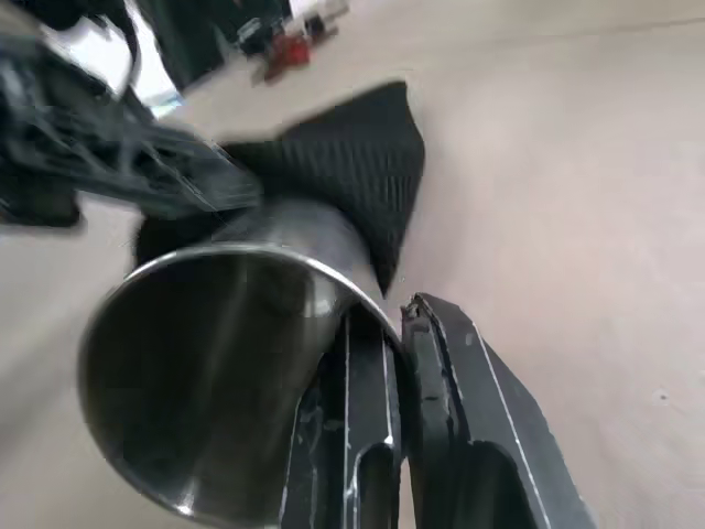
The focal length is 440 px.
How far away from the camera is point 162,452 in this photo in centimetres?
8.8

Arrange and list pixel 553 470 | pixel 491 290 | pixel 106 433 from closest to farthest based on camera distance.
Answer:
pixel 553 470 → pixel 106 433 → pixel 491 290

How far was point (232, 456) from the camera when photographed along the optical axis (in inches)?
3.78

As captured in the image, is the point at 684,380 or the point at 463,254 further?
the point at 463,254

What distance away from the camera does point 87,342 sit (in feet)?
0.239

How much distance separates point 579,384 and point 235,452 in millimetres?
87

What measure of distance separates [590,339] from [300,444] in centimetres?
9.5

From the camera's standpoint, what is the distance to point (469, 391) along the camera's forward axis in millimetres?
63

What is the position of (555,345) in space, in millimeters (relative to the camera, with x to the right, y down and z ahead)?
(59, 23, 122)

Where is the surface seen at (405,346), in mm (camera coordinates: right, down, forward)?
(10, 14, 73)

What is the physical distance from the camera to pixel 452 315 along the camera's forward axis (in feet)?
0.262

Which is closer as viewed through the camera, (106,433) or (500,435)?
(500,435)

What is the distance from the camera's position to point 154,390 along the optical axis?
0.092 m

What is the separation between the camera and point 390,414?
6.1 cm

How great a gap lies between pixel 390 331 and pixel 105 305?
0.157 feet

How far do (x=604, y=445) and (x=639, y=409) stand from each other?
0.013 meters

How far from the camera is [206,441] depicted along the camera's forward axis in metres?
0.096

